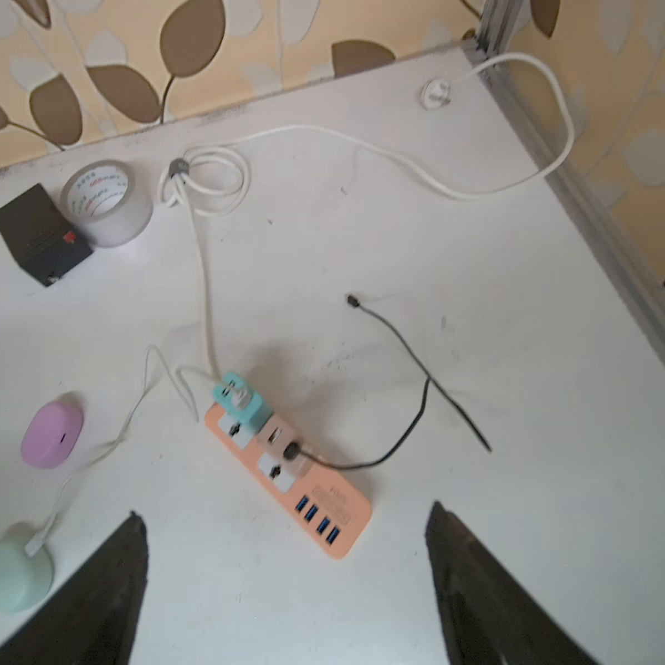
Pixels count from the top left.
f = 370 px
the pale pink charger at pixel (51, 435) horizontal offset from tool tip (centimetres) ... left 23.5
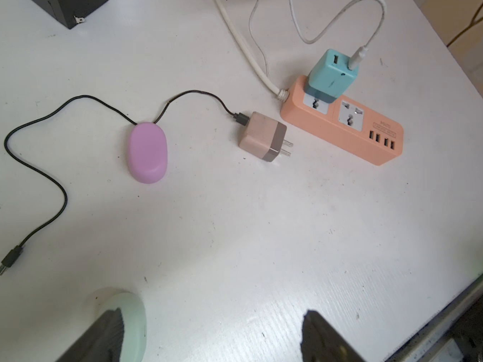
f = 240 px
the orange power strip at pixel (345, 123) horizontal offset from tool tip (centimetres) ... right 16.6
